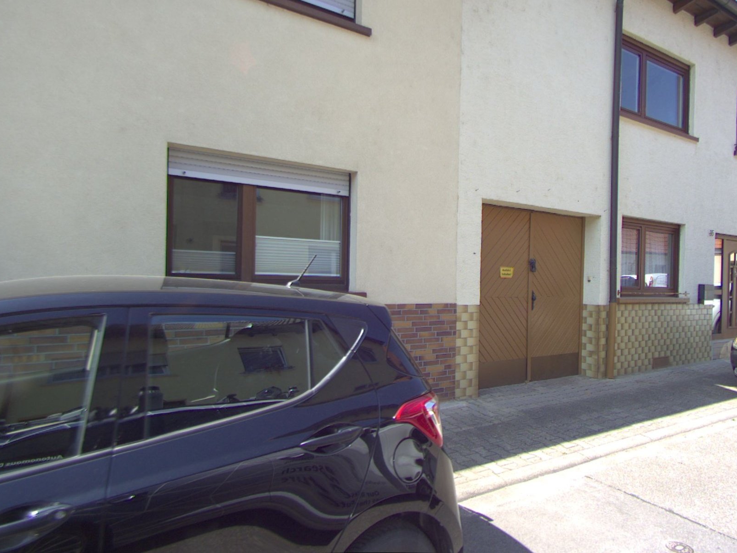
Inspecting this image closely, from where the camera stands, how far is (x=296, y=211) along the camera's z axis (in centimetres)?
877

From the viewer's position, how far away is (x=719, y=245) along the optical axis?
30.5 ft

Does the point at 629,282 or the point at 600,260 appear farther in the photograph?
the point at 629,282

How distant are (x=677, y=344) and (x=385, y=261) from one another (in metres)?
6.49

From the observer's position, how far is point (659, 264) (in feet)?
28.3

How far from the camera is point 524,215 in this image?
21.7 ft

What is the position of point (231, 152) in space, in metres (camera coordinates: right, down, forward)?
(-1.29, -1.12, 4.31)

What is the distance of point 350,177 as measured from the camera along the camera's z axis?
499 cm

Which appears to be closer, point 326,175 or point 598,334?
point 326,175

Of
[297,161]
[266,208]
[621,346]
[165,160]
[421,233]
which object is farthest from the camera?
[266,208]

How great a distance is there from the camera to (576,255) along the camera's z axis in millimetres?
7186

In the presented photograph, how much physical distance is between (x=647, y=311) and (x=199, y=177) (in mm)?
7581

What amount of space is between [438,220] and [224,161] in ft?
8.24

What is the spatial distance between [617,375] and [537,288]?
6.42ft

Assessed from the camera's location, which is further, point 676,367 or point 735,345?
point 676,367

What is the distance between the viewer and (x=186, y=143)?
4.15 meters

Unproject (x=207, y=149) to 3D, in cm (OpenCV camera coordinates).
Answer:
(-148, -113, 424)

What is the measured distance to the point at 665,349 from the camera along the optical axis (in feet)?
26.6

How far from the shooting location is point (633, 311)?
7.55 meters

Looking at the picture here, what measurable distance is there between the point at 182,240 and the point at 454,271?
4.75 metres

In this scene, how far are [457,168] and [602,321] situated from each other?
354 centimetres

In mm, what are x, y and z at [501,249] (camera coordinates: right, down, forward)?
(1897, -368, 6410)

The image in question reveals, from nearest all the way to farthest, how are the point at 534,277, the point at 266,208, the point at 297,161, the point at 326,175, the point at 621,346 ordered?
the point at 297,161 → the point at 326,175 → the point at 534,277 → the point at 621,346 → the point at 266,208
